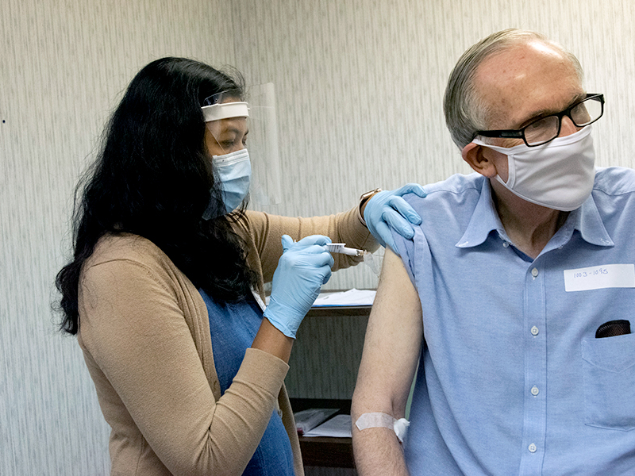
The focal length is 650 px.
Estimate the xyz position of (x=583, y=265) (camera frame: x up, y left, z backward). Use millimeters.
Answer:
(-50, -483, -1170)

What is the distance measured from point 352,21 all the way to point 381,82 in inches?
13.3

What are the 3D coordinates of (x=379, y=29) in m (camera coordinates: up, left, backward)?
(1.00, -0.30, -3.12)

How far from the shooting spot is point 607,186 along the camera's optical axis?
124 cm

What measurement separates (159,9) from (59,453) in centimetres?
182

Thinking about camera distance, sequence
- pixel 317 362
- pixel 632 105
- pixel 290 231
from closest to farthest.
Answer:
pixel 290 231
pixel 632 105
pixel 317 362

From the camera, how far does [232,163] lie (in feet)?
4.50

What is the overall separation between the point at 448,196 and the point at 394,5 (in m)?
1.99

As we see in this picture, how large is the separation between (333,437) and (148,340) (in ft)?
5.29

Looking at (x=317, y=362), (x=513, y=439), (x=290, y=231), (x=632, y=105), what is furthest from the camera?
(x=317, y=362)

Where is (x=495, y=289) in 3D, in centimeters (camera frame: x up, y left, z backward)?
(-10, -33, -120)

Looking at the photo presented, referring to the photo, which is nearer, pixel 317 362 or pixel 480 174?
pixel 480 174

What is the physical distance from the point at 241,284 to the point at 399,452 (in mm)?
484

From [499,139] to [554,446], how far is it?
21.8 inches

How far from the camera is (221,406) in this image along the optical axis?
47.4 inches

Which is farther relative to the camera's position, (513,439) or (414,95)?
(414,95)

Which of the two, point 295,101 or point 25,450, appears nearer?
point 25,450

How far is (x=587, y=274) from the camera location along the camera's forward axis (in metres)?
1.16

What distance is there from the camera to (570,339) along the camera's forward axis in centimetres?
113

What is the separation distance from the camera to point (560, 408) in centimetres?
112

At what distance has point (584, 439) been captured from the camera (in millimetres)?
1103

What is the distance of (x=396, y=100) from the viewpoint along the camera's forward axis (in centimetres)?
311

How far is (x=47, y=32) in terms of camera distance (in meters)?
2.20
